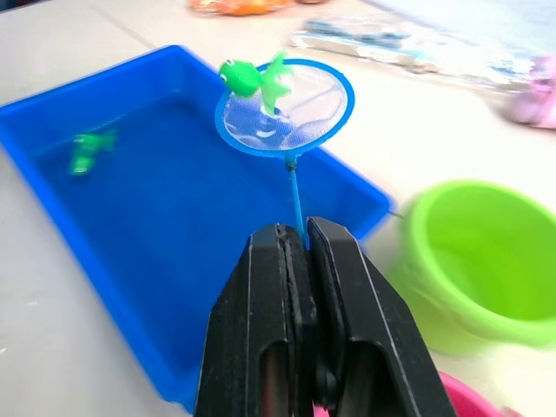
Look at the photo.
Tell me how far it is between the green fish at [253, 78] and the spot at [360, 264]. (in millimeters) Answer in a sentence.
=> In the real scene, the green fish at [253, 78] and the spot at [360, 264] are separated by 142 millimeters, point to point.
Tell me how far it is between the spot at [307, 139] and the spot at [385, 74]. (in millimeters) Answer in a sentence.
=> In the real scene, the spot at [307, 139] and the spot at [385, 74] are separated by 398 millimeters, point to point.
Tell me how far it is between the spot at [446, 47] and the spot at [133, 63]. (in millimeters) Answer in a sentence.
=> In the real scene, the spot at [446, 47] and the spot at [133, 63] are separated by 456 millimeters, point to point.
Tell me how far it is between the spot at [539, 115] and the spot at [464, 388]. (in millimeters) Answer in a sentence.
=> In the real scene, the spot at [539, 115] and the spot at [464, 388] are separated by 400 millimeters, point to point.
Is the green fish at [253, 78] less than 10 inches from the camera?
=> yes
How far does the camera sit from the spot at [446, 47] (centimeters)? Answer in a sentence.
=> The spot at [446, 47] is at a depth of 51.9 centimeters.
